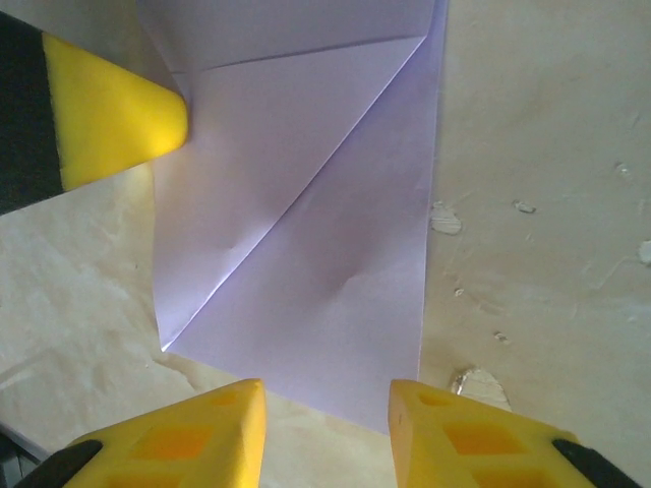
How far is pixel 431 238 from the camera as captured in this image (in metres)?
0.092

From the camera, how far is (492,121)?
0.080 meters

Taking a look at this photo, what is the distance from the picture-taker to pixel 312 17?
9.7 cm

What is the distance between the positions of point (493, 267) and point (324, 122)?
0.053 metres

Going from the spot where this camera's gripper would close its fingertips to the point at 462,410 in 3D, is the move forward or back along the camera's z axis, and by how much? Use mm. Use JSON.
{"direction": "back", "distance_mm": 20}

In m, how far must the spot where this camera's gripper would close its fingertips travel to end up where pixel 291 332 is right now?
0.030

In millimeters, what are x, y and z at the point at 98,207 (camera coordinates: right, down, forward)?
(-92, -16, 161)

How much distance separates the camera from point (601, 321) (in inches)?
3.04

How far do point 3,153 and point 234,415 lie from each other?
77mm

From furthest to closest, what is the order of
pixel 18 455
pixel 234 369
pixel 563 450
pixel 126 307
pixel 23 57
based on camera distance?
1. pixel 18 455
2. pixel 126 307
3. pixel 234 369
4. pixel 23 57
5. pixel 563 450

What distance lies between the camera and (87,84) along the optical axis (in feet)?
0.306

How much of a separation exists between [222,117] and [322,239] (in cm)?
4.8

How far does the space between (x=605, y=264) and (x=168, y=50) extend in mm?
131

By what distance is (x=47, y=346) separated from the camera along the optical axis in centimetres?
21.0

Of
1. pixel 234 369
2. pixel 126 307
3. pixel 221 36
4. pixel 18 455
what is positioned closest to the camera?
pixel 221 36

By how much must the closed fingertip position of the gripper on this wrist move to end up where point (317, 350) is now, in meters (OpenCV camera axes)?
(-0.003, -0.006, 0.022)

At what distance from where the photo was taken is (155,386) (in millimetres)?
164

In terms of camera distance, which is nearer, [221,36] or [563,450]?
[563,450]

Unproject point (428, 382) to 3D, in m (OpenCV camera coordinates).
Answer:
(0.026, 0.033, 0.099)

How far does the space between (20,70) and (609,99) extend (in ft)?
0.387

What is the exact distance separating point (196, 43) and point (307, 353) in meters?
0.097

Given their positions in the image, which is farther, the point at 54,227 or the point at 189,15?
the point at 54,227

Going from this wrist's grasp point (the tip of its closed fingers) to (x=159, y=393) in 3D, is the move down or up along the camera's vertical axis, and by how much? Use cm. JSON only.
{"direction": "down", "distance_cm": 2.4}

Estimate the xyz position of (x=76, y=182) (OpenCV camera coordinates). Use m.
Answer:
(-0.061, -0.016, 0.097)

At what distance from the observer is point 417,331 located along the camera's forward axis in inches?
3.85

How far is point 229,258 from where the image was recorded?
127 millimetres

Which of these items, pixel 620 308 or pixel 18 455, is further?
pixel 18 455
